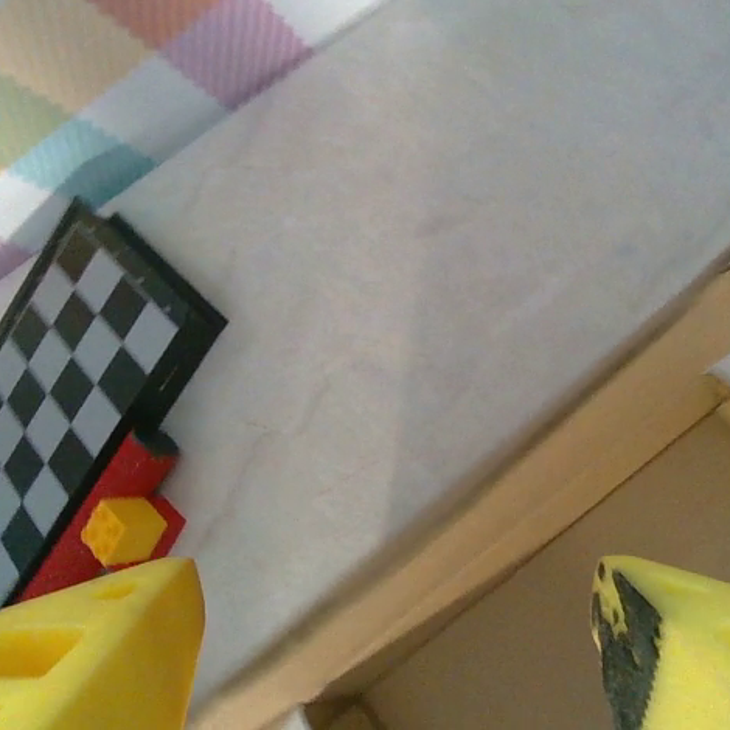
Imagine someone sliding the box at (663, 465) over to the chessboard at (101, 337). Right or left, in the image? left
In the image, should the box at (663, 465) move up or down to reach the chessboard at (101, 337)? up
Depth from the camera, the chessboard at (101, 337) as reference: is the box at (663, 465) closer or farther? closer
